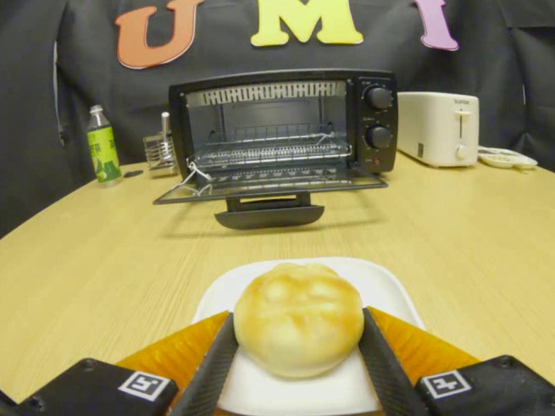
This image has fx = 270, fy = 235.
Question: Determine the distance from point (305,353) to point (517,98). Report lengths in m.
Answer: Straight-line distance, point (305,353) to point (517,98): 1.304 m.

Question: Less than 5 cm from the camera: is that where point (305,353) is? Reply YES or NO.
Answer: NO.

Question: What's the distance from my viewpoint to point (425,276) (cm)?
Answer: Point (425,276) is at a depth of 18.8 cm.

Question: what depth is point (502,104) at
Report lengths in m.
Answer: The z-distance from the camera to point (502,104) is 0.720 m.

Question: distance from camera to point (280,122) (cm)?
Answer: The camera sees point (280,122) at a depth of 59.8 cm.

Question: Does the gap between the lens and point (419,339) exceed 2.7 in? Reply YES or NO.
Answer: YES.

